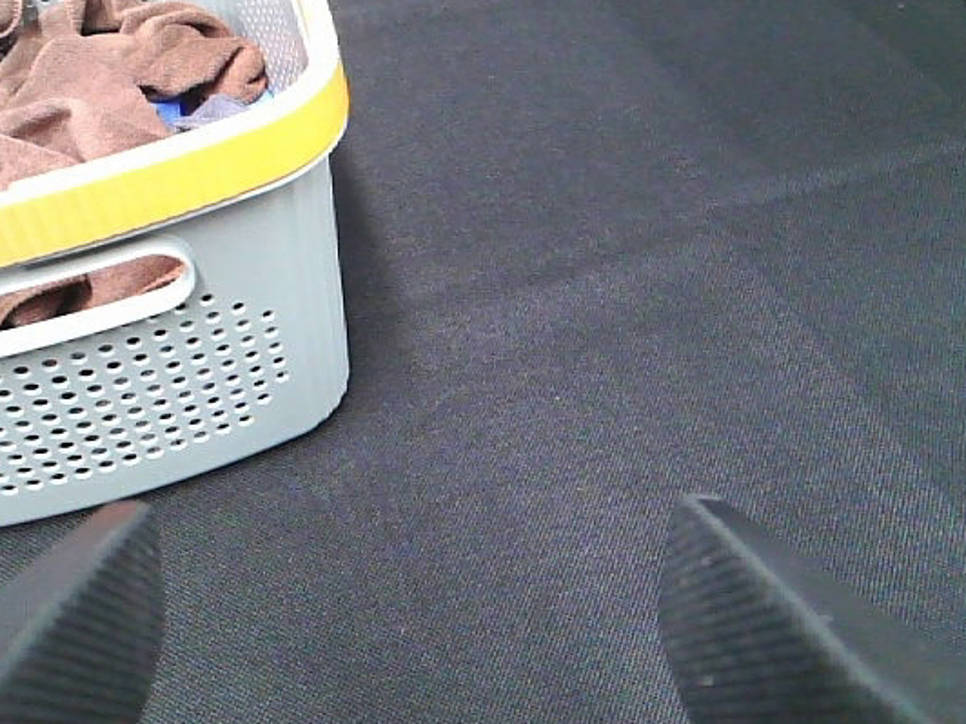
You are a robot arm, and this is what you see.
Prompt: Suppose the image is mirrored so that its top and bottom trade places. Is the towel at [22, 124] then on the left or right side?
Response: Left

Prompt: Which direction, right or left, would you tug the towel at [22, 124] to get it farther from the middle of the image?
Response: Left

